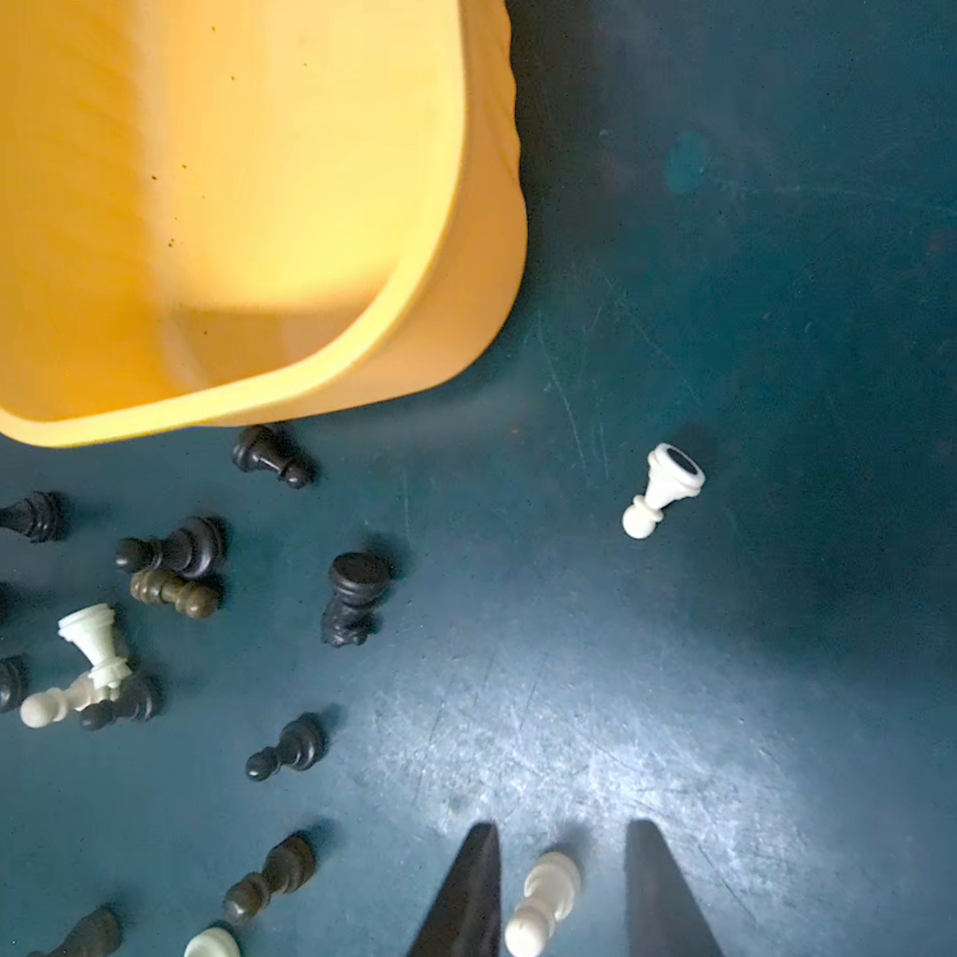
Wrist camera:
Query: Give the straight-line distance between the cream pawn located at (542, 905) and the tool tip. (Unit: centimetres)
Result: Distance is 8.6 centimetres.
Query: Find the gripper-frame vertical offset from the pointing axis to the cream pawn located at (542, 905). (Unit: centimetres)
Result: Go 7.5 centimetres down.
